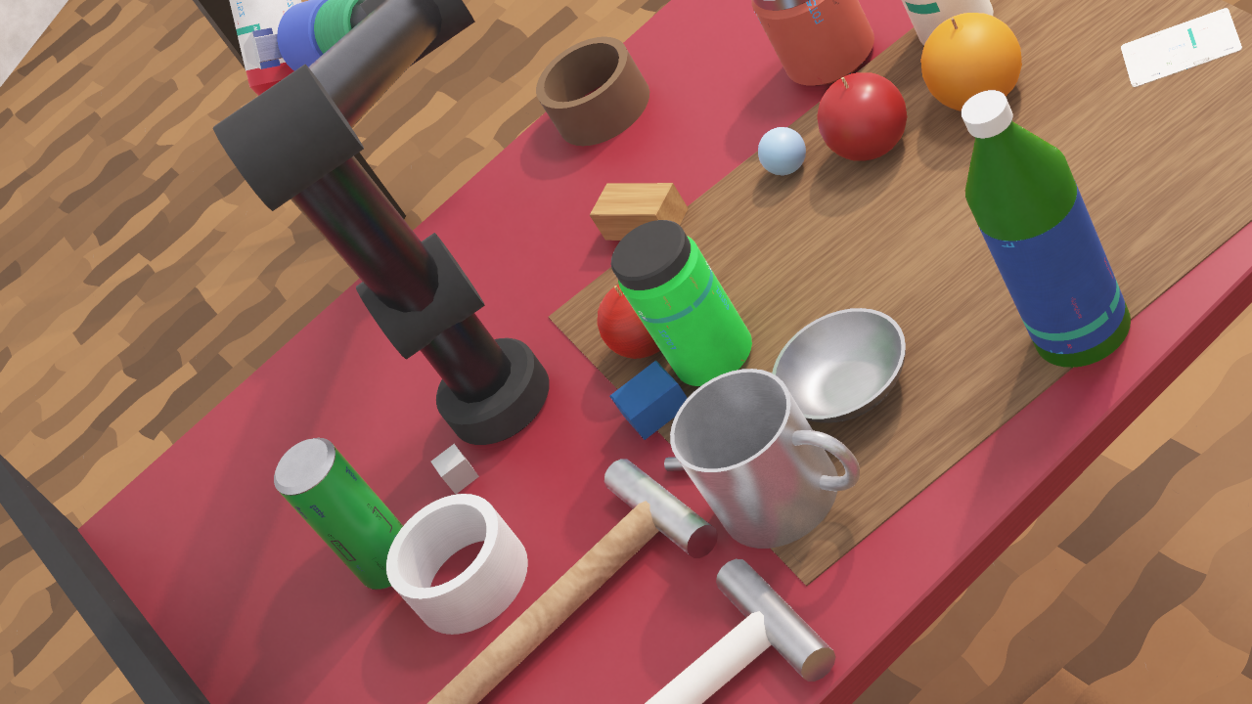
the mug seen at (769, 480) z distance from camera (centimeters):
138
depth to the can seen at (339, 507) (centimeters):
151
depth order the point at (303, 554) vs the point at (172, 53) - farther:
point at (172, 53)
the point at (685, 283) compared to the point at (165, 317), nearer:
point at (685, 283)
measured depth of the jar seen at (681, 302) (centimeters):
149
